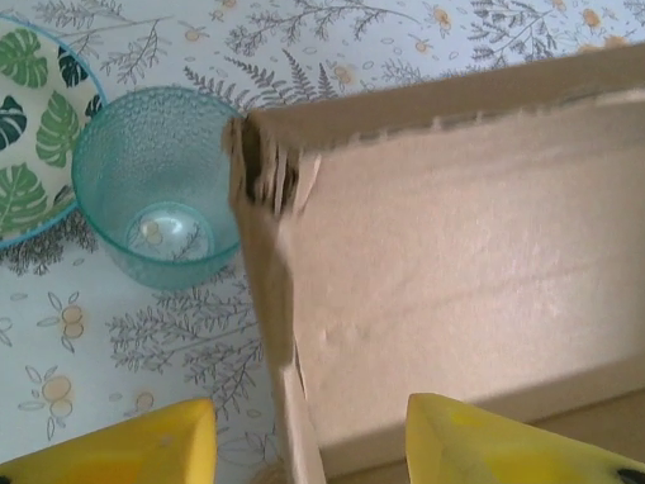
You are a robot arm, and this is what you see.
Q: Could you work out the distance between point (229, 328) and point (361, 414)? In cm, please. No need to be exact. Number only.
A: 10
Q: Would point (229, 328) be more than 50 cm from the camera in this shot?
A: Nope
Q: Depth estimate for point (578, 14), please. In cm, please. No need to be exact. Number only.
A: 47
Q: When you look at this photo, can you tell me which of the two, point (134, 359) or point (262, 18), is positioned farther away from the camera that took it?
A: point (262, 18)
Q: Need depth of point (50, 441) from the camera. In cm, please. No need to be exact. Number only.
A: 23
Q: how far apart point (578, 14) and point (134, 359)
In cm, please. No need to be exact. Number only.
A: 49
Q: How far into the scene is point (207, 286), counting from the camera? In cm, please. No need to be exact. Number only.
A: 28
